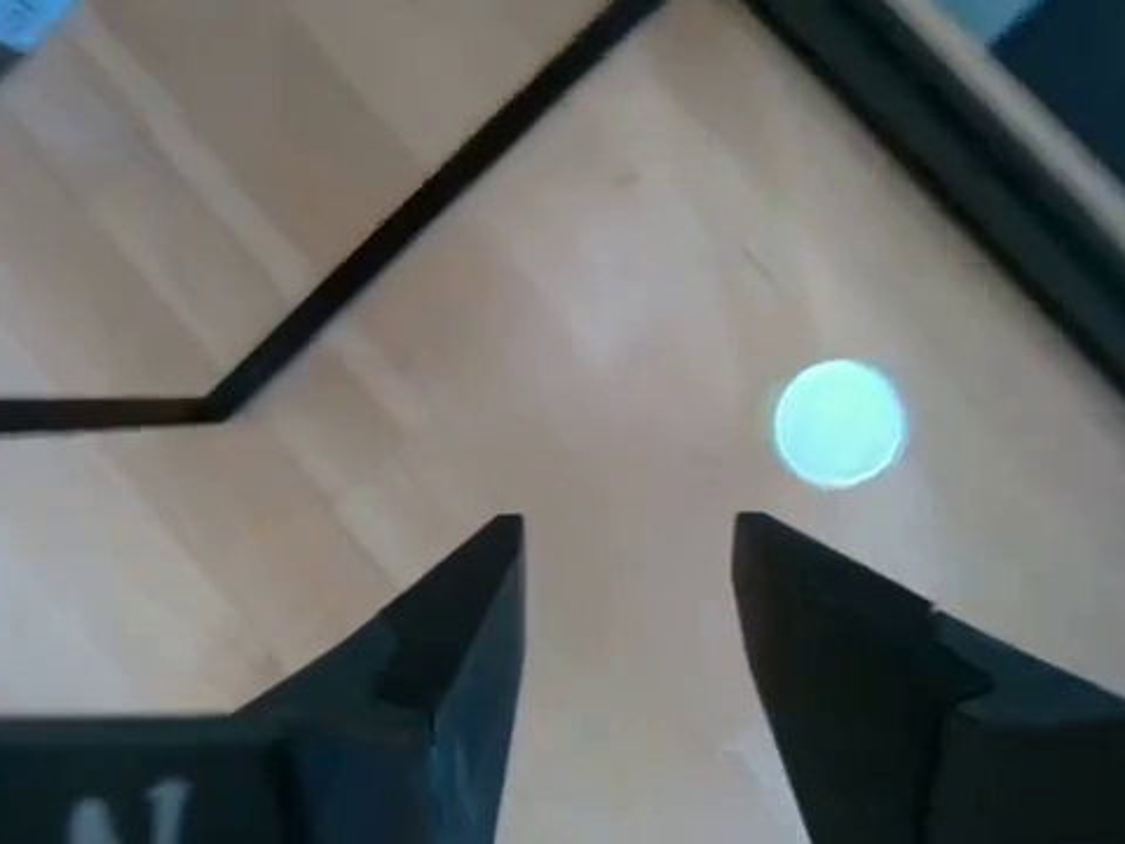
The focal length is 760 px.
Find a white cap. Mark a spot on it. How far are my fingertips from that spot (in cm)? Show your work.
Where the fingertips would meet: pixel (644, 548), depth ≈ 10.9 cm
White cap: pixel (840, 423), depth ≈ 22.5 cm
Ahead = object depth − fingertip depth = 22.5 − 10.9 = 11.6 cm
Right of the fingertips ≈ 7.0 cm
Down from the fingertips ≈ -1.7 cm
Distance = √(ahead² + right² + down²) = √(11.6² + 7.0² + (-1.7)²) = 13.7 cm
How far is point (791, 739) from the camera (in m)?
0.094
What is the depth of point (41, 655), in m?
0.267
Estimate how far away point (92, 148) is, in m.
0.259
